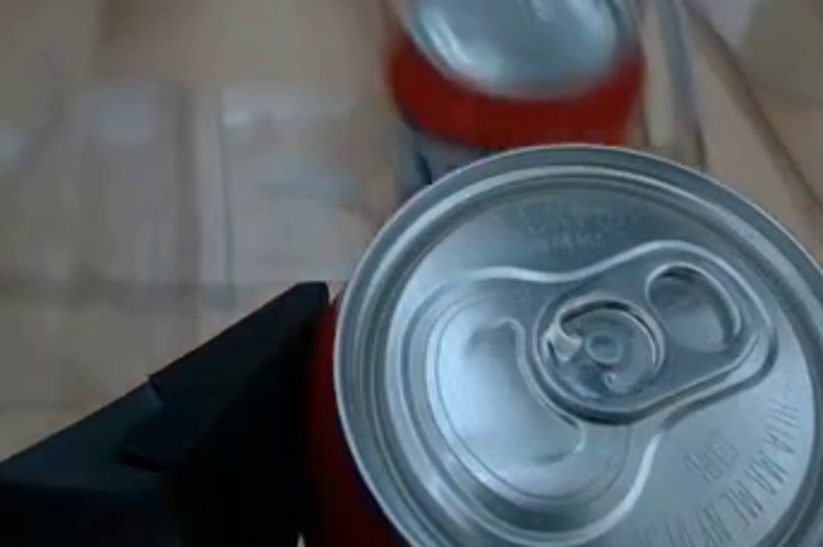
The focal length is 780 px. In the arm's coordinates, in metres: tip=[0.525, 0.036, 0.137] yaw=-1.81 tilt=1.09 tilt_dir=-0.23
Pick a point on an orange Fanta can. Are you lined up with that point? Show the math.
Orange Fanta can: at (603, 380)
Spot straight below the gripper: (555, 314)
Gap right in the image ≈ 0.003 m
Gap up in the image ≈ -0.019 m
Image right, in the arm's axes = (cos(yaw), sin(yaw)) = (cos(-1.81), sin(-1.81)) = (-0.237, -0.972)
Image up, in the arm's axes = (-sin(yaw), cos(yaw)) = (0.972, -0.237)
Move = gap right × image right + gap up × image up = 0.003 × (-0.237, -0.972) + (-0.019) × (0.972, -0.237) = (-0.019, 0.002) m
Goal = tip + move = (0.525, 0.036) + (-0.019, 0.002) = (0.506, 0.038) m
Distance to move = √((-0.019)² + 0.002²) = 0.019 m
Lined up (within 0.02 m)? 0.019 < 0.02, so yes
